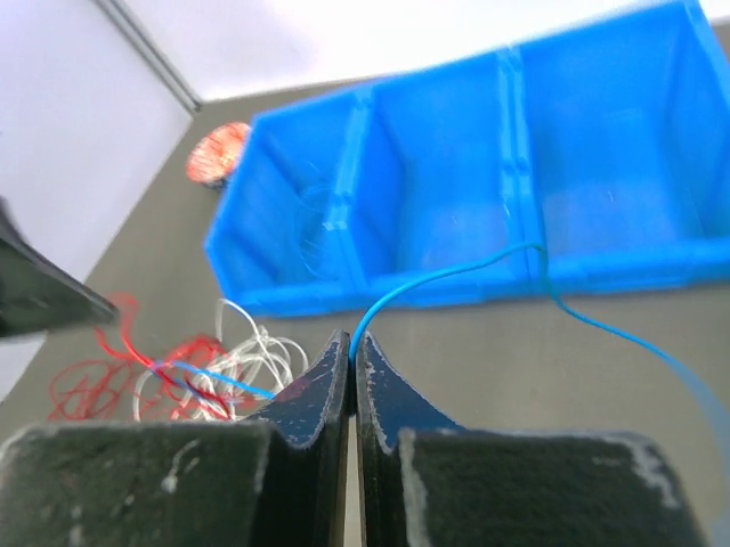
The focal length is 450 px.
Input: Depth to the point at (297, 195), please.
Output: around 604 mm
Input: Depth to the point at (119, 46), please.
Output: around 813 mm
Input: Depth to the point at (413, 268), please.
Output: around 472 mm
